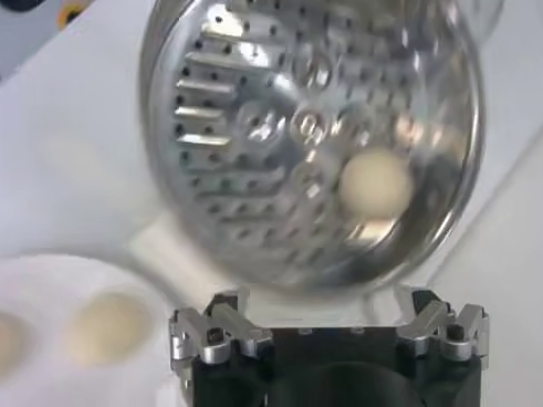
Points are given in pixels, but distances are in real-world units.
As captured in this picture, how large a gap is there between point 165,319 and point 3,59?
30.86 inches

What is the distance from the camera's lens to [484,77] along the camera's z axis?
22.78 inches

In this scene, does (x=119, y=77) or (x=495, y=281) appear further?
(x=495, y=281)

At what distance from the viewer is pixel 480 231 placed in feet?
1.998

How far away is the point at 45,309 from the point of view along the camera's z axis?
0.431 meters

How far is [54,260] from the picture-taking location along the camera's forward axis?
1.398ft

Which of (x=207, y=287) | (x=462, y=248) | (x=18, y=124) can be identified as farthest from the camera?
(x=462, y=248)

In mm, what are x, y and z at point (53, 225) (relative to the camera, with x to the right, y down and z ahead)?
(-243, 25, 431)

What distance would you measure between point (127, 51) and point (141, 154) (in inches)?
4.65

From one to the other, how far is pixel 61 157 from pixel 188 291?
8.41 inches

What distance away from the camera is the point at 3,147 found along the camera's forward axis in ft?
1.358

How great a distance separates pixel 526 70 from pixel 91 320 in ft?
2.547

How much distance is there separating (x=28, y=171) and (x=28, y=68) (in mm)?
111

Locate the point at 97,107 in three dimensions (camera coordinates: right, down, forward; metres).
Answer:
(-0.196, -0.109, 0.435)

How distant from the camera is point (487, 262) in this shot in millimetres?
573

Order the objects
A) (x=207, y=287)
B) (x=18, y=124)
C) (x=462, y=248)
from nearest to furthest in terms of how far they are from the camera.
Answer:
(x=18, y=124) → (x=207, y=287) → (x=462, y=248)

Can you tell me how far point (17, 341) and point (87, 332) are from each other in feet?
0.226

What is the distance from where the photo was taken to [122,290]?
1.475ft

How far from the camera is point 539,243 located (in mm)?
529

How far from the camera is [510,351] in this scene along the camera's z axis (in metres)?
0.452

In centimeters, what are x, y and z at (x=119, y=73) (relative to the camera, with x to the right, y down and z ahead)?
(-17.3, -14.9, 43.8)

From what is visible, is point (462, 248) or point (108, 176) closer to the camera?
point (108, 176)

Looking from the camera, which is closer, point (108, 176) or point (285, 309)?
point (108, 176)
